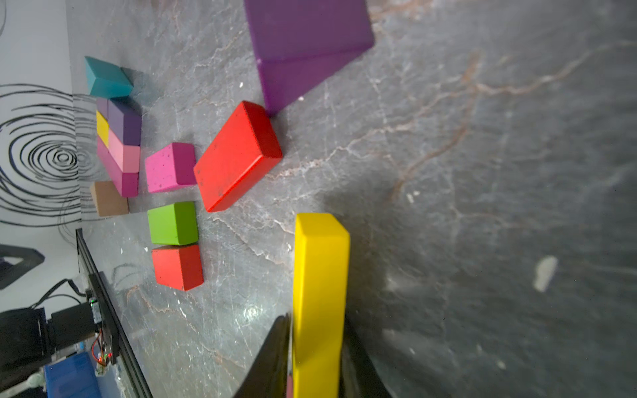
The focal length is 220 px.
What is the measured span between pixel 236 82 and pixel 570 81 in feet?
0.441

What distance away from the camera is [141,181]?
9.73 inches

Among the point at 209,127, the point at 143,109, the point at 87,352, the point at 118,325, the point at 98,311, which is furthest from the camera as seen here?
the point at 87,352

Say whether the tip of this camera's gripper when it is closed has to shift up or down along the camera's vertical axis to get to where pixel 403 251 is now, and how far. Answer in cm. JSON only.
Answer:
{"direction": "up", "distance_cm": 3.3}

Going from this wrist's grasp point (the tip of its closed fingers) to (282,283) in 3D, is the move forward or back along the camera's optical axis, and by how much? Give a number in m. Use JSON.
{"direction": "forward", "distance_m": 0.023}

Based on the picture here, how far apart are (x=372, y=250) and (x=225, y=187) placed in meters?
0.079

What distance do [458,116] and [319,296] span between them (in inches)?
2.57

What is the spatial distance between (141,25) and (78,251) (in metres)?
0.712

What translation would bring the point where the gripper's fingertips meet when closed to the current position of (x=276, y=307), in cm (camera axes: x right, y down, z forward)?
(-2.0, 0.5, 2.7)

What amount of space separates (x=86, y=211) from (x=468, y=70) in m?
0.699

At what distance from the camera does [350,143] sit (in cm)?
8.8

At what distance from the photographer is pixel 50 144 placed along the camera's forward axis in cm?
53.5

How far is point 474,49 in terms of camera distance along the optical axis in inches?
2.44

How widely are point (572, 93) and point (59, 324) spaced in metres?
0.649

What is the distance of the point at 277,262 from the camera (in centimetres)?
11.9

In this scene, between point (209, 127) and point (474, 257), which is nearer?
point (474, 257)

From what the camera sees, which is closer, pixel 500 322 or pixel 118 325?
pixel 500 322

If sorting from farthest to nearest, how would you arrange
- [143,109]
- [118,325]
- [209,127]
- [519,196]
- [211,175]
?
[118,325] > [143,109] > [209,127] > [211,175] > [519,196]

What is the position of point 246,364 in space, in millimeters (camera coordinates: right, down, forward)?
(-42, 101, 145)

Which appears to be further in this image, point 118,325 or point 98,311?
point 98,311

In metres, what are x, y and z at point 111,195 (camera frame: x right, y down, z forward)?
(-0.247, -0.003, 0.275)

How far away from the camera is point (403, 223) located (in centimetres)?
7.7

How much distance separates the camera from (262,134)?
0.104m

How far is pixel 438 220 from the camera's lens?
0.071 meters

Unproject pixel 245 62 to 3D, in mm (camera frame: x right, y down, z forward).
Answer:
(-37, -70, 123)

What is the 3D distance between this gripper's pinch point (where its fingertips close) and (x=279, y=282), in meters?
0.031

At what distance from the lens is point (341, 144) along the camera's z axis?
9.0 centimetres
